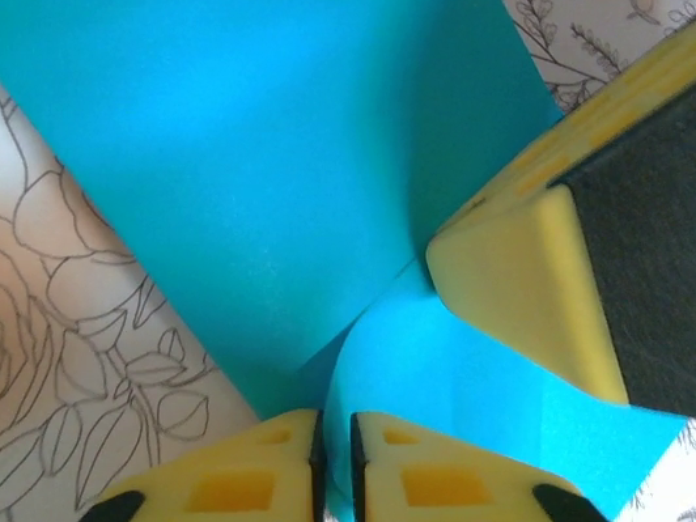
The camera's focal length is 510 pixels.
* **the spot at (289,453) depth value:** 7.3 centimeters.
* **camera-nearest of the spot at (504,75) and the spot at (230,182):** The spot at (230,182).
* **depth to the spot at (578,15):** 12.5 centimeters.
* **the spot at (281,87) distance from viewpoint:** 9.1 centimeters.
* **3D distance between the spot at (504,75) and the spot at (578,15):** 3.1 centimeters.
